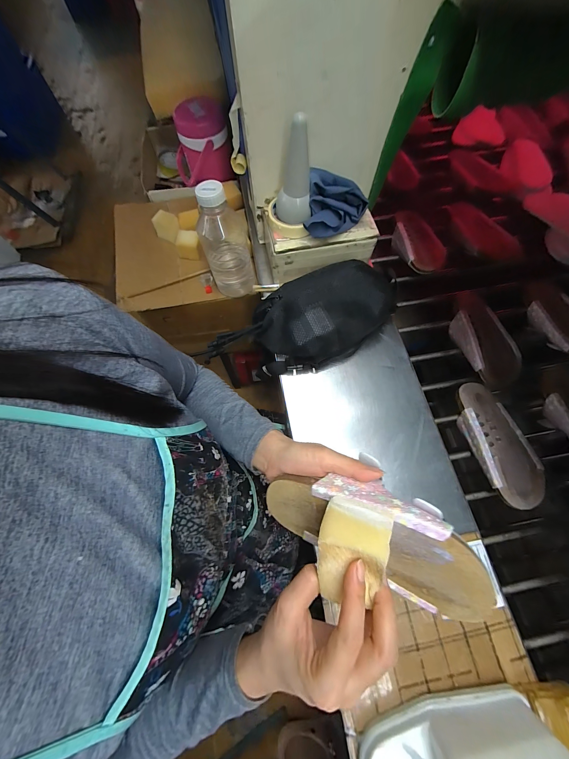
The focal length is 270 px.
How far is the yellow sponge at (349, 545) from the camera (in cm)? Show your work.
Opposite edges: (352, 502), (338, 604)
True span ~ 8.2 cm
Apparent span = sqrt((352 - 338)**2 + (604 - 502)**2) = 103 px
Depth = focal length * true span / apparent span = 270 * 8.2 / 103 = 21.5 cm
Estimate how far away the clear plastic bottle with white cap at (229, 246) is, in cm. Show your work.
Opposite edges: (206, 180), (241, 297)
True span ~ 24.5 cm
Apparent span = sqrt((241 - 206)**2 + (297 - 180)**2) = 122 px
Depth = focal length * true span / apparent span = 270 * 24.5 / 122 = 54.2 cm
